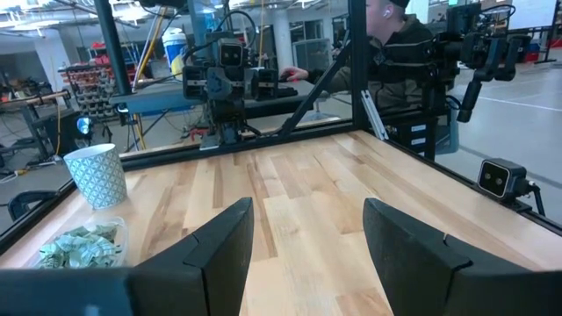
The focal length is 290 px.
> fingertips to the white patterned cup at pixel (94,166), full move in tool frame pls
left 11.8 inches, down 3.9 inches, forward 12.0 inches
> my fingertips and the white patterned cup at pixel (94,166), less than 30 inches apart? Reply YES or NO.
YES
